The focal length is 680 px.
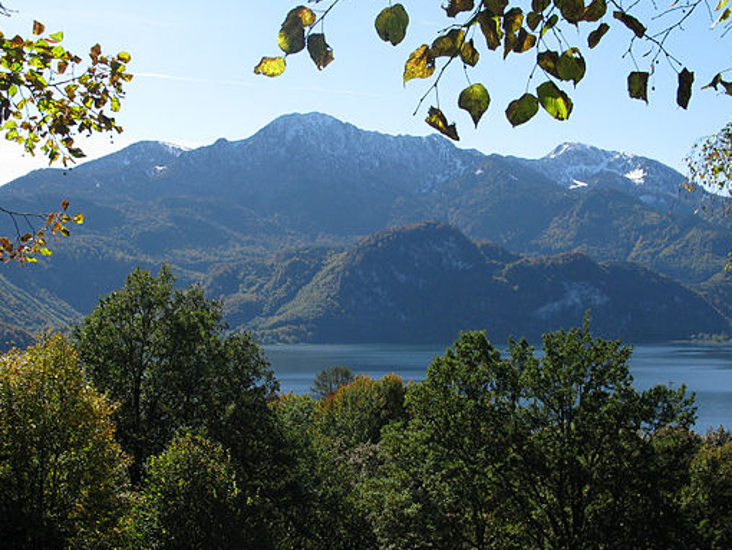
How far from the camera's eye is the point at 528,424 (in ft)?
72.0

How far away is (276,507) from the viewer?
24.4 meters

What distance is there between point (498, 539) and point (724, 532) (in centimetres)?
910

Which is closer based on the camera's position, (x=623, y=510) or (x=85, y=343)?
(x=623, y=510)

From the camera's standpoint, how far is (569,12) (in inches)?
102

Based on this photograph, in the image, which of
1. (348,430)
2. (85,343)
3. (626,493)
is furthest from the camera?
(348,430)

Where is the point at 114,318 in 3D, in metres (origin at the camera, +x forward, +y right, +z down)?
(26.16, -9.81, 1.70)

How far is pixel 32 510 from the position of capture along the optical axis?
17.6 meters

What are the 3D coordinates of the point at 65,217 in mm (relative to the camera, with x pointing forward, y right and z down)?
(4862, -2164, -407)

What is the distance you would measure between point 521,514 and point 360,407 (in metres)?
32.8

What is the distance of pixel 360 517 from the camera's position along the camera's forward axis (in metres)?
29.0

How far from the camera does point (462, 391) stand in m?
23.6

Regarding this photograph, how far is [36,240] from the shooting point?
479 cm

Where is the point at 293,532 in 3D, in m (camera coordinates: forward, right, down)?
(25.44, -2.78, 9.83)

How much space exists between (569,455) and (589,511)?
2176mm

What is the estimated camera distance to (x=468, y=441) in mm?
22241

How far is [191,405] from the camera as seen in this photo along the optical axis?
84.3ft

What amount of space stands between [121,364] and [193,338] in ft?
9.35

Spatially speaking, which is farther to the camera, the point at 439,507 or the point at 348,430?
the point at 348,430

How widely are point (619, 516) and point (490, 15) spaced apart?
71.2ft

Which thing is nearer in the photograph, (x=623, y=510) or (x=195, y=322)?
(x=623, y=510)

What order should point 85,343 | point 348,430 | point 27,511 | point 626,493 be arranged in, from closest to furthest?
point 27,511
point 626,493
point 85,343
point 348,430

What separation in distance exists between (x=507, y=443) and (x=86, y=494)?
512 inches
